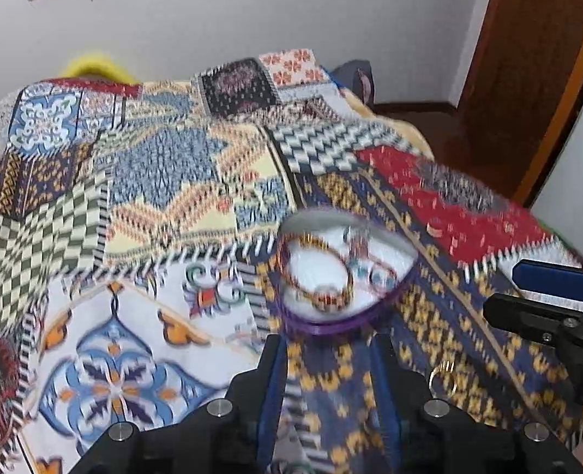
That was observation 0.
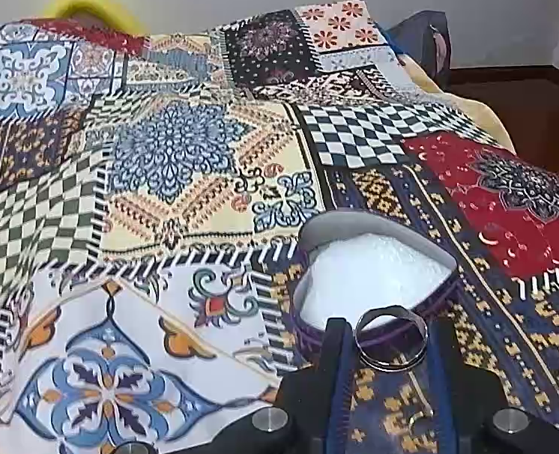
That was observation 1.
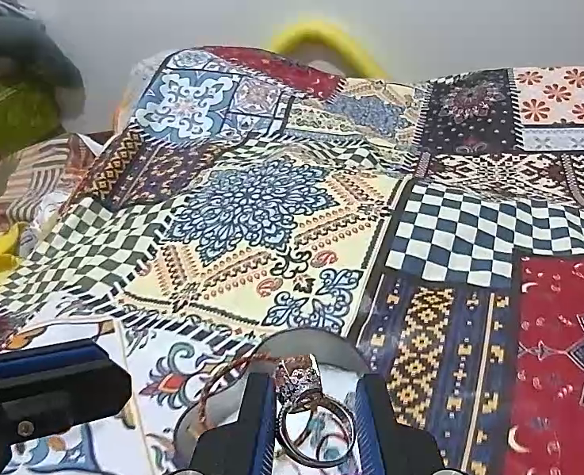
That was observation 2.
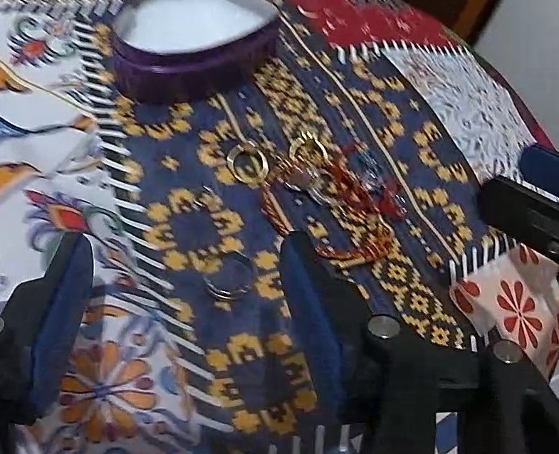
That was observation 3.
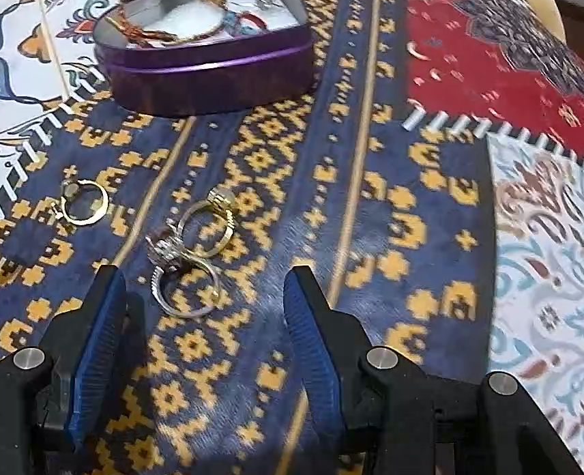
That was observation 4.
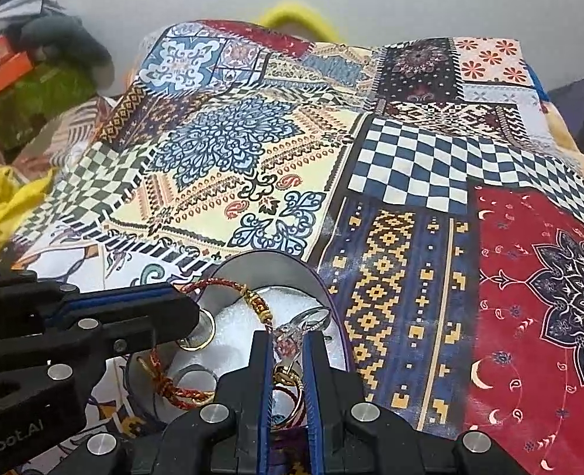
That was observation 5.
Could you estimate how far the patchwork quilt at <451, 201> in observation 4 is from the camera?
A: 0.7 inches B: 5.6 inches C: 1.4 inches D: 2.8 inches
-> B
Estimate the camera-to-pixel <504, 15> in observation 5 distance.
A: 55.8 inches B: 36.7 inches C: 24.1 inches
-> B
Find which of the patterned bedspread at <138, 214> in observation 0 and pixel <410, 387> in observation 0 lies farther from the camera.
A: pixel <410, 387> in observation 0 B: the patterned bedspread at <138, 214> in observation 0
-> B
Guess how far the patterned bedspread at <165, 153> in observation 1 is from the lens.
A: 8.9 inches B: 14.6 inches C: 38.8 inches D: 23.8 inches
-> B
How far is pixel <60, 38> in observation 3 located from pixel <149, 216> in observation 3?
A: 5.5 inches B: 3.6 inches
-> A
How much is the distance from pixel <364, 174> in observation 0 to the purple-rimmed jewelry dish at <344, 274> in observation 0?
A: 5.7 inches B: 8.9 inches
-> A
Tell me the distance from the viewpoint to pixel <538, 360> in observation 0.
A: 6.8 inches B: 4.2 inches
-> A
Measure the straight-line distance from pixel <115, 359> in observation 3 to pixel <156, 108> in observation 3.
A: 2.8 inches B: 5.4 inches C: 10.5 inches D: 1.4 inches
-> B
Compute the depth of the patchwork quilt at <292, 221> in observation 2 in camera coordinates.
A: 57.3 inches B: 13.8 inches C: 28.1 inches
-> B
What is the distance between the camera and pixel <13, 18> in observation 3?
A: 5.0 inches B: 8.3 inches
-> B
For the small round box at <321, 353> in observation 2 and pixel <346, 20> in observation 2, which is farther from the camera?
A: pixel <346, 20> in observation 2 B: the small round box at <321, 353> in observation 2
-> A
